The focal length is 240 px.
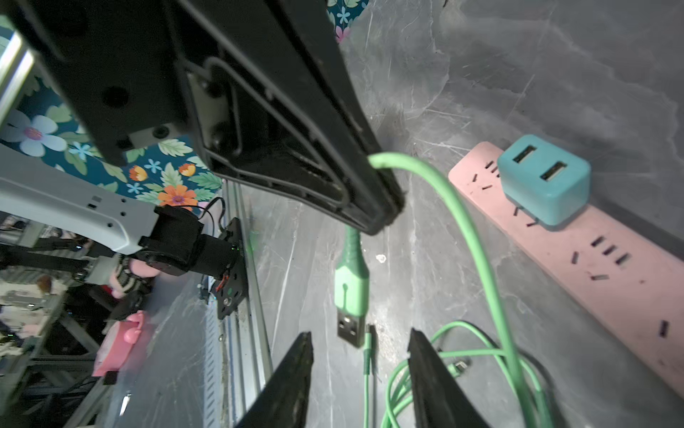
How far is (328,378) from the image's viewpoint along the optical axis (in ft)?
0.791

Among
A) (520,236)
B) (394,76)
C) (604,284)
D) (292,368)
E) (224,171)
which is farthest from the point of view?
(394,76)

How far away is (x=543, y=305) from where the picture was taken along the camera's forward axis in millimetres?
163

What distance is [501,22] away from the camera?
0.942ft

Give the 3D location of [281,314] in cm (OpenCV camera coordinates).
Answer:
(-9.6, 13.3, 32.2)

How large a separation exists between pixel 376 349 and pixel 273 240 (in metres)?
0.254

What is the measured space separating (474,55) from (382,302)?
0.291 meters

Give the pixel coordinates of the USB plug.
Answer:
(349, 325)

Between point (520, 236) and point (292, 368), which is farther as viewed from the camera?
point (520, 236)

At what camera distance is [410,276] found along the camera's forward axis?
0.231 m

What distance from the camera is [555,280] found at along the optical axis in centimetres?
16.5

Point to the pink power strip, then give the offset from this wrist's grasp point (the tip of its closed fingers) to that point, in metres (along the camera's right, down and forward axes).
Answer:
(610,266), offset (0.140, -0.020, 0.036)

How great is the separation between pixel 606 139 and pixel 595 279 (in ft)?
0.361

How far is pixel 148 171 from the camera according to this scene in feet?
2.146

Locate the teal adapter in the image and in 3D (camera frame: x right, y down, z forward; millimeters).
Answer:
[544, 181], at (101, -13, 127)

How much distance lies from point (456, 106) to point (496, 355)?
0.234m

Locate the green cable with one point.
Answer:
(473, 238)

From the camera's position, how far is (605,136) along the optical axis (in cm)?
17.9

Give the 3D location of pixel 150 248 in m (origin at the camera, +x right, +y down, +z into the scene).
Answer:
(-0.310, 0.057, 0.366)

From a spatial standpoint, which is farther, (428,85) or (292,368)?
(428,85)

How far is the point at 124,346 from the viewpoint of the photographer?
616 millimetres
